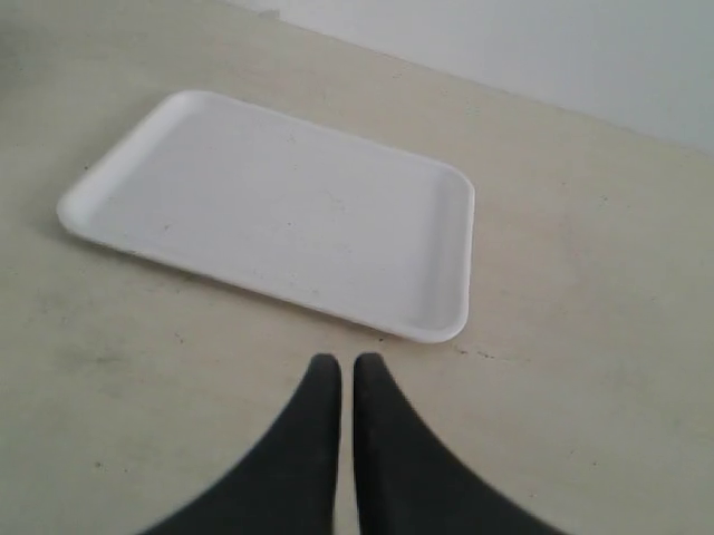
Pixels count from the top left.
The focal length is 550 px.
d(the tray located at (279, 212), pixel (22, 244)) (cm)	16
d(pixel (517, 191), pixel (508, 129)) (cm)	11
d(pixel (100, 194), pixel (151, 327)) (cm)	12
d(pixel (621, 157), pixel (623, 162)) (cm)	1
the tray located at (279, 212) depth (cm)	39
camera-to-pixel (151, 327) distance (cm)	30
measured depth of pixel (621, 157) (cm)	57
